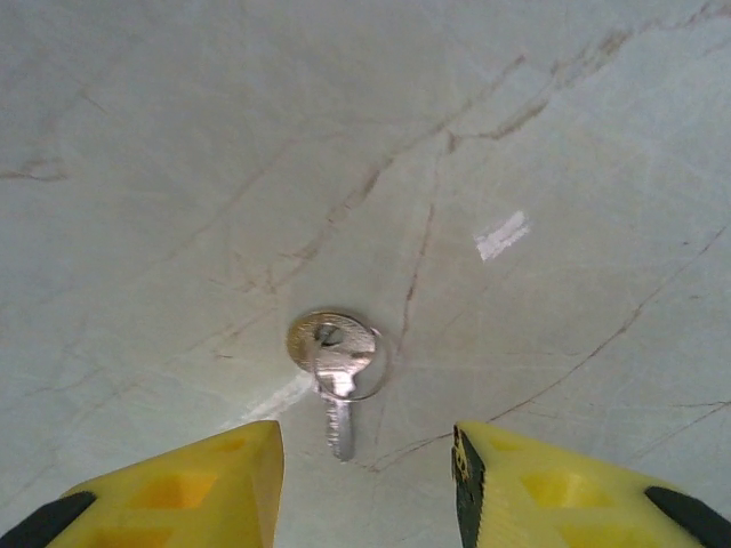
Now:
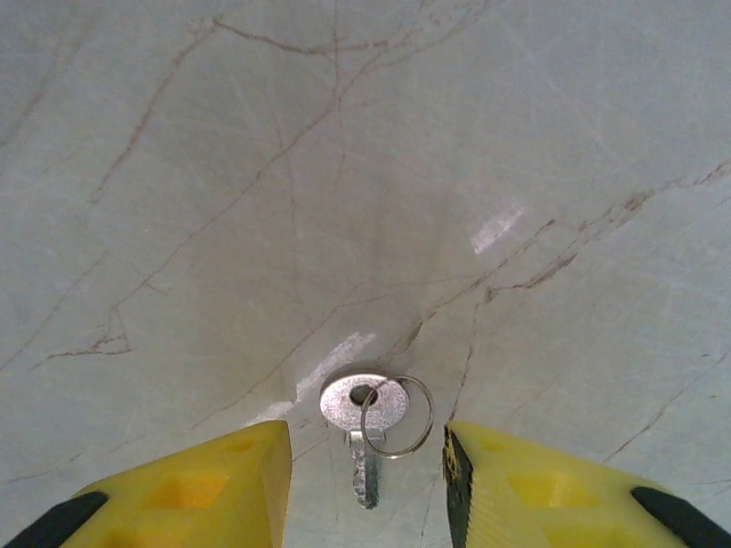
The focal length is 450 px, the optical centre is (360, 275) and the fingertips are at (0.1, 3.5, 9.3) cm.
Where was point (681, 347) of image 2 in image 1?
[660, 232]
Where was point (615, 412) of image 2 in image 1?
[587, 305]
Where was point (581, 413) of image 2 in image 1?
[552, 306]
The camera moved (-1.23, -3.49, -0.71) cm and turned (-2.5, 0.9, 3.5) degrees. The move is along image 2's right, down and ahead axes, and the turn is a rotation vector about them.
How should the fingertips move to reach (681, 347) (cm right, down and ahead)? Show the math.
In image 1: (660, 232)
Lens distortion: small
Corrected for the turn = (660, 232) rotated by (2.5, -0.9, -3.5) degrees = (648, 195)
Disparity in y = 195 - 347 = -152 px
Pixels from centre = 195 - 275 = -80 px
Depth = (focal length * move down - pixels from centre * move ahead) / disparity = (450 * (-3.49) - (-80) * (-0.71)) / (-152) = (-1570.5 - 56.8) / (-152) = -1627.3 / (-152) = 10.7 cm
Right of the camera = (x - centre x) * depth / focal length = (681 - 360) * 10.7 / 450 = 7.6 cm
Down from the camera = (y - centre y) * depth / focal length = (347 - 275) * 10.7 / 450 = 1.7 cm
From the fingertips = (right, down, depth) - fingertips = (7.6, 1.7, 10.7) - (0.1, 3.5, 9.3) = (7.5, -1.8, 1.4) cm
Would closing now pinch that exact spot? no
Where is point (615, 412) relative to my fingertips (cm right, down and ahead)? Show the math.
In image 1: (587, 305)
Lens distortion: small
Corrected for the turn = (587, 305) rotated by (2.5, -0.9, -3.5) degrees = (579, 272)
Disparity in y = 272 - 412 = -140 px
Pixels from centre = 272 - 275 = -3 px
Depth = (focal length * move down - pixels from centre * move ahead) / disparity = (450 * (-3.49) - (-3) * (-0.71)) / (-140) = (-1570.5 - 2.13) / (-140) = -1572.63 / (-140) = 11.2 cm
Right of the camera = (x - centre x) * depth / focal length = (615 - 360) * 11.2 / 450 = 6.3 cm
Down from the camera = (y - centre y) * depth / focal length = (412 - 275) * 11.2 / 450 = 3.4 cm
From the fingertips = (right, down, depth) - fingertips = (6.3, 3.4, 11.2) - (0.1, 3.5, 9.3) = (6.2, -0.1, 1.9) cm
Would closing now pinch that exact spot? no
